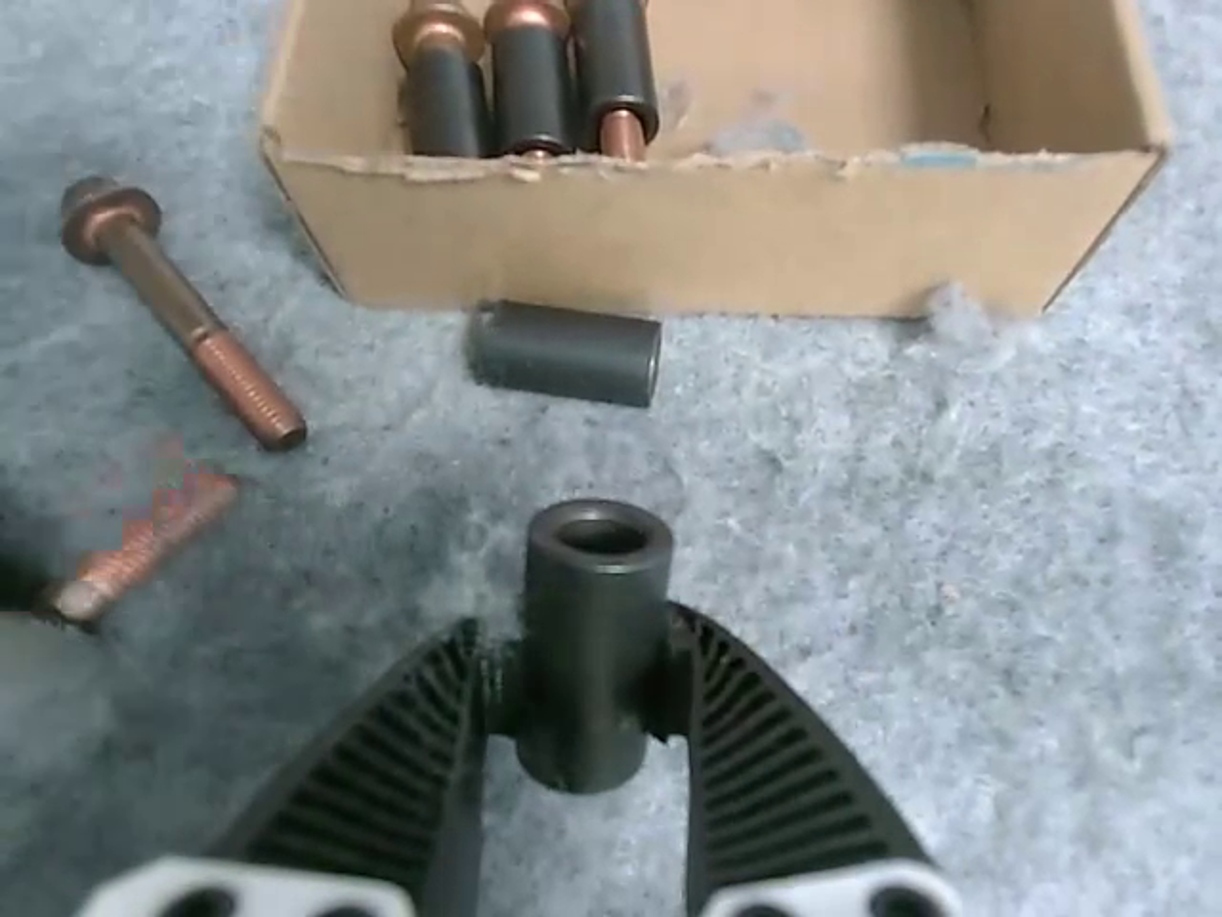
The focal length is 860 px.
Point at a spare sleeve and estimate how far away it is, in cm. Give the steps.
Location: (568, 352)
Endpoints: (555, 396), (567, 309)
Apparent size = sqrt((567 - 555)**2 + (396 - 309)**2) = 88 px
Real size ~ 1.7 cm
Depth = focal length * real size / apparent size = 860 * 1.7 / 88 = 16.6 cm
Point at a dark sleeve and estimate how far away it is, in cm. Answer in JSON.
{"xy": [596, 575], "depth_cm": 10.2}
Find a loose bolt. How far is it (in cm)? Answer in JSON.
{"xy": [182, 316], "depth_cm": 17.6}
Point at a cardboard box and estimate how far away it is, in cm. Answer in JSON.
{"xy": [726, 230], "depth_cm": 15.8}
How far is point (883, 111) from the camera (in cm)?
20.7
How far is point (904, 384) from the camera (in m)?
0.178
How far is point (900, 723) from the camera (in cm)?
15.0
